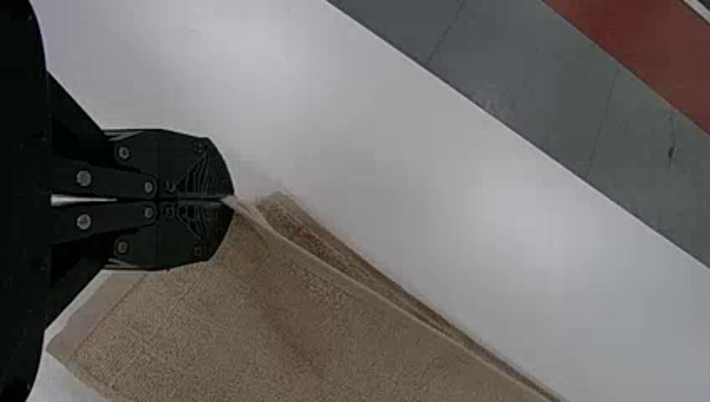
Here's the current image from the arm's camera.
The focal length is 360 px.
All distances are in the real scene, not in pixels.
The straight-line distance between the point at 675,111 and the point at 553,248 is 2136 millimeters.
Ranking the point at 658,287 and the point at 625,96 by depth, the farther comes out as the point at 625,96.
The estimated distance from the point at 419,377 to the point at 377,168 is 179 millimeters.
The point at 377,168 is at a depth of 330 millimeters.
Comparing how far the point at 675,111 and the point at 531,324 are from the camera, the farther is the point at 675,111.
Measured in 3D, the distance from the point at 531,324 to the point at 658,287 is 182 millimeters.
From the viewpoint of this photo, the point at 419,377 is 289 millimeters away.
